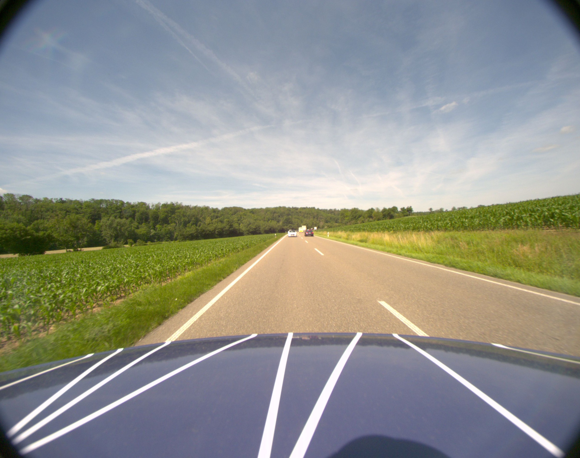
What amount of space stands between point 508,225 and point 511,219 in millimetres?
1028

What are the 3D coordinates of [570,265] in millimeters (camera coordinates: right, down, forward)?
(8925, 1098, 6516)

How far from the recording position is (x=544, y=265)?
22.4ft

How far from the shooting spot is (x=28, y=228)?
57.8 metres

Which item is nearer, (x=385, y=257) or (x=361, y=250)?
(x=385, y=257)

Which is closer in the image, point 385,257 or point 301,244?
point 385,257

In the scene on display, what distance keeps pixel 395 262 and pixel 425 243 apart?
4959 millimetres

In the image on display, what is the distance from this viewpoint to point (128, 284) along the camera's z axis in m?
7.14

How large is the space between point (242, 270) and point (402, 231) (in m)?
18.2

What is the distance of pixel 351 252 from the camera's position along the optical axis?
45.7 ft

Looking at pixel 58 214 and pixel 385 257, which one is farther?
pixel 58 214

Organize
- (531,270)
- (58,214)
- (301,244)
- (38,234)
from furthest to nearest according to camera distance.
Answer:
(58,214) → (38,234) → (301,244) → (531,270)

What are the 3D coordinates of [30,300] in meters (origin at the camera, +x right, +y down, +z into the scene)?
(-7.78, 2.07, 6.07)

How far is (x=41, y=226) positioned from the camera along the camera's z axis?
6399 centimetres

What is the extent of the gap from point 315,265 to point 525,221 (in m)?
11.8

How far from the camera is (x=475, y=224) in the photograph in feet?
41.7

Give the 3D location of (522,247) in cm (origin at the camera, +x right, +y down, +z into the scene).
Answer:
(945, 64, 831)

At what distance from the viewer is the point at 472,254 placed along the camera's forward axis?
9519 millimetres

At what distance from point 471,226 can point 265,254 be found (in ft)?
44.4

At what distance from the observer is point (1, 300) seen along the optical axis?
263 inches

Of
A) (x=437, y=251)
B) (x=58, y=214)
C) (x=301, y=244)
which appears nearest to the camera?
(x=437, y=251)

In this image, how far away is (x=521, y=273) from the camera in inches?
275

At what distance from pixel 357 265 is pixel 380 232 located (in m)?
17.8
